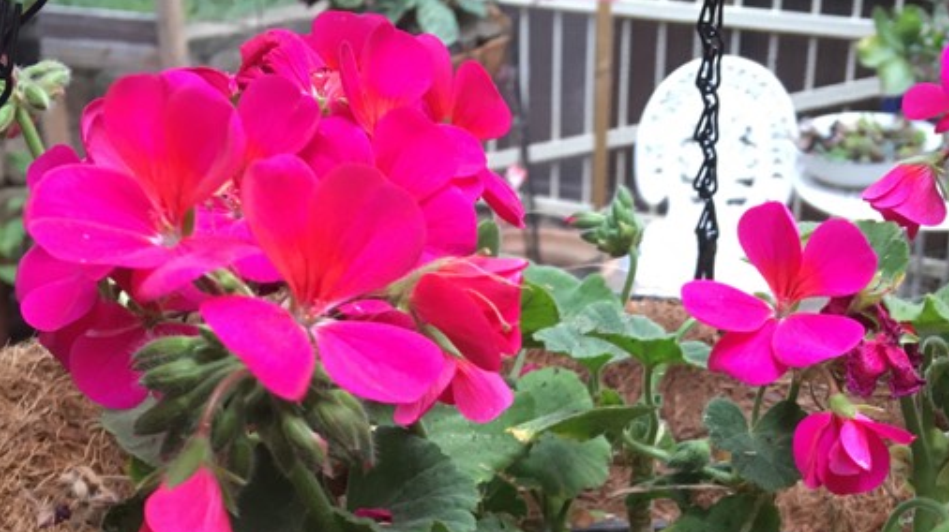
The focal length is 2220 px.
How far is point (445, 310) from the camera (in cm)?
54.1
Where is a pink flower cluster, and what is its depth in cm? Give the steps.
Location: (284, 236)
Opposite edges: (25, 298), (497, 180)
Size in the image = √((497 − 25)² + (298 − 180)²) = 487 px
True size ≈ 11.4 cm
Distance = focal length × true size / size in the image = 2220 × 11.4 / 487 = 52.0 cm
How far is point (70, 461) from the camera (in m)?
0.820
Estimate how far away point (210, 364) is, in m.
0.508
